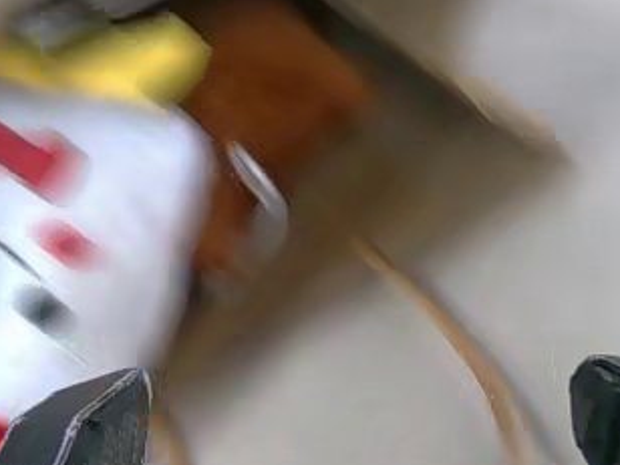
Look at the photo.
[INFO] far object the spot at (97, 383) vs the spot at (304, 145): The spot at (304, 145).
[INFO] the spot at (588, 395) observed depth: 9.8 cm.
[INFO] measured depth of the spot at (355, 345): 18.7 cm.
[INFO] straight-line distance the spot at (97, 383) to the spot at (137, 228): 8.5 cm.
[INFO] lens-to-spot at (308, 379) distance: 18.6 cm.
